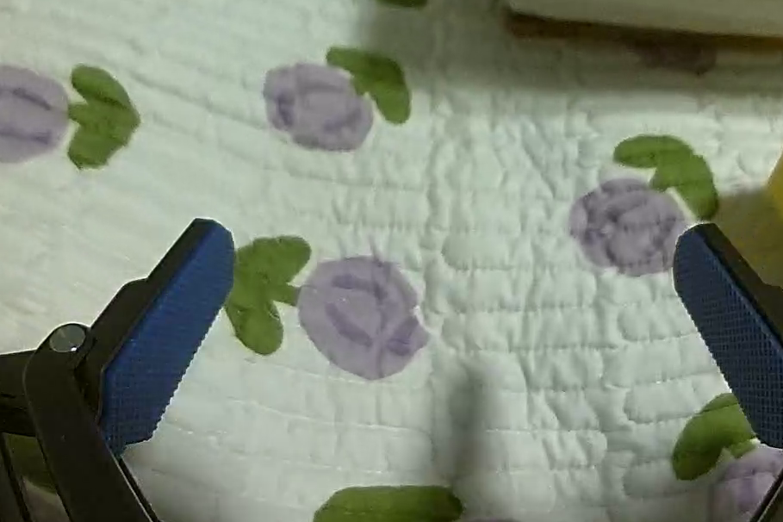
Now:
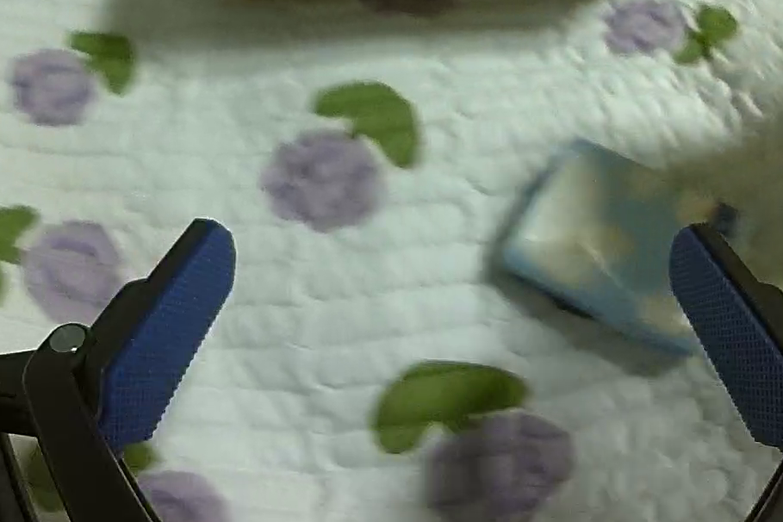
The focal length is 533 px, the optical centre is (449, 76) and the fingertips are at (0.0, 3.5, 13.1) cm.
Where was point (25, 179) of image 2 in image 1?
[292, 207]
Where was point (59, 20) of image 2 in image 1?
[311, 32]
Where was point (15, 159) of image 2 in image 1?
[276, 183]
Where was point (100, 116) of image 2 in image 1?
[378, 144]
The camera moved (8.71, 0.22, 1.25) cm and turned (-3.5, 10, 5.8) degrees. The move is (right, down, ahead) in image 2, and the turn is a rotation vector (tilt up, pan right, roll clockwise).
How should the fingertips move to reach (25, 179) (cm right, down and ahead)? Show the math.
Match in image 1: (292, 207)
Lens distortion: too large to triangulate
Depth by eye ≈ 16.2 cm
Right of the camera ≈ -17.2 cm
Down from the camera ≈ 4.2 cm
From the fingertips = (right, down, depth) - fingertips = (-17.2, 4.2, 16.2) - (0.0, 3.5, 13.1) = (-17.2, 0.7, 3.1) cm
Would the fingertips close on that exact spot? no
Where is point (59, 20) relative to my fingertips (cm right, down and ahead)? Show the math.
Match in image 1: (311, 32)
Lens distortion: too large to triangulate
Depth by eye ≈ 21.1 cm
Right of the camera ≈ -19.3 cm
Down from the camera ≈ -2.8 cm
From the fingertips = (right, down, depth) - fingertips = (-19.3, -2.8, 21.1) - (0.0, 3.5, 13.1) = (-19.3, -6.3, 8.0) cm
Would the fingertips close on that exact spot? no
